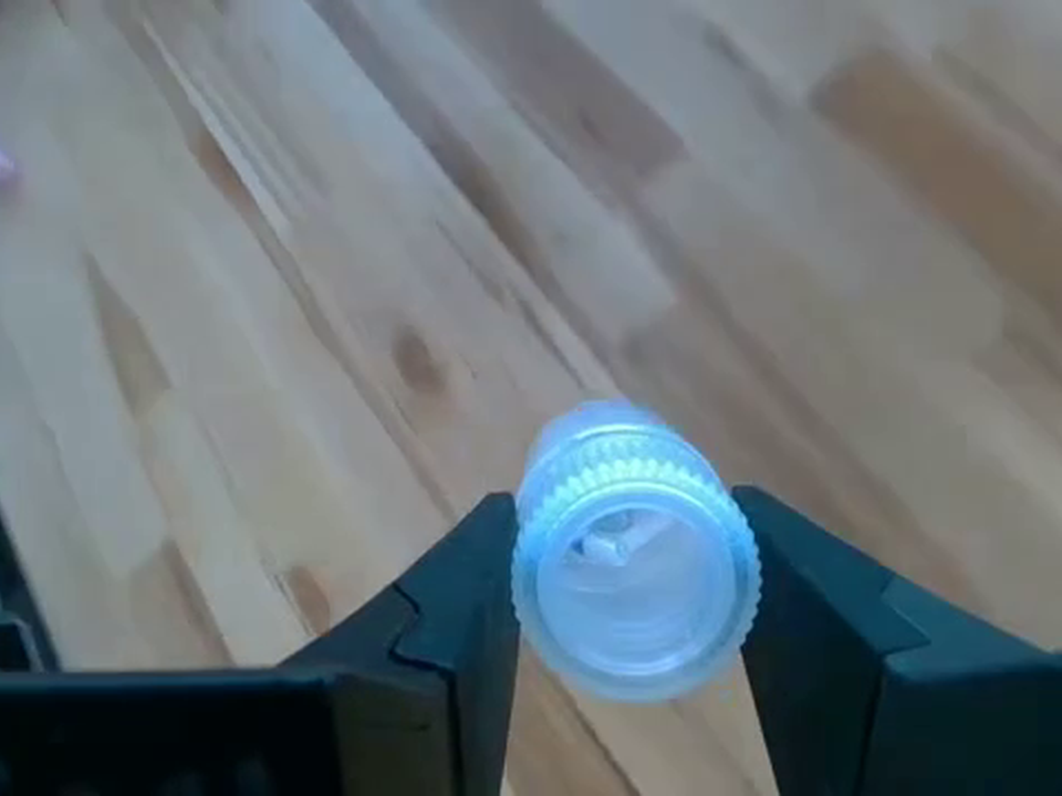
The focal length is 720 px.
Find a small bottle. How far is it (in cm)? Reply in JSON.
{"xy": [638, 553], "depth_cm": 9.5}
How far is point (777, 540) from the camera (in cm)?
8.6
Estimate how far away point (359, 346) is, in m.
0.338
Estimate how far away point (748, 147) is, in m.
0.294
